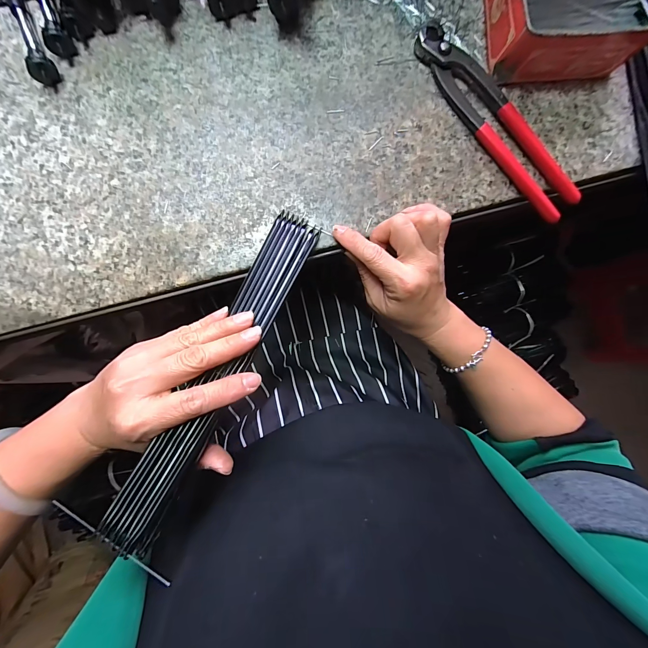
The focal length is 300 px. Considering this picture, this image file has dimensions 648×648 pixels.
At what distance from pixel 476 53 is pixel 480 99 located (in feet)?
0.13

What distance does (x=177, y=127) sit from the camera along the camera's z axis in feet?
0.84

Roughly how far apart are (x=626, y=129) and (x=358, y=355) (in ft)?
1.17

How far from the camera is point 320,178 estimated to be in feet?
0.86

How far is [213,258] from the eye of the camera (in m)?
0.26

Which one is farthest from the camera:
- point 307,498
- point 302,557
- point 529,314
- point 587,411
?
point 587,411

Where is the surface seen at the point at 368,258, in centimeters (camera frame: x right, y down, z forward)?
(3.6, -5.4, 24.5)

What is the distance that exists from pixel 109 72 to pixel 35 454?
30.5 cm

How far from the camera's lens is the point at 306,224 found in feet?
0.86

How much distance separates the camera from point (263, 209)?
263 mm

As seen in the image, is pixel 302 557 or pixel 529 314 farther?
pixel 529 314

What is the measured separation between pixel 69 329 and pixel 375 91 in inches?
28.72

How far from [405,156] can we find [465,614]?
322 millimetres

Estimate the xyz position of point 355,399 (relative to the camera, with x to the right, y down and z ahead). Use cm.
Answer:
(3.6, 8.7, 34.4)

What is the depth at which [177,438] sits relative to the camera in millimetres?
191

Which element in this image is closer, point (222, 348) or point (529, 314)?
point (222, 348)

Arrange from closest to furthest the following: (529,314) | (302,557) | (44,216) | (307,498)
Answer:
(302,557), (307,498), (44,216), (529,314)

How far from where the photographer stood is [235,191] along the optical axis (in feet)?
0.86

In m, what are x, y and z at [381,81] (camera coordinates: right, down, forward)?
(0.050, -0.212, 0.263)

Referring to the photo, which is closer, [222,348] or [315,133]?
[222,348]

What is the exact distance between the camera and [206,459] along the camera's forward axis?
201mm

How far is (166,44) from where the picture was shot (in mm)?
252

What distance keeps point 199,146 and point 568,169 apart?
33.1cm
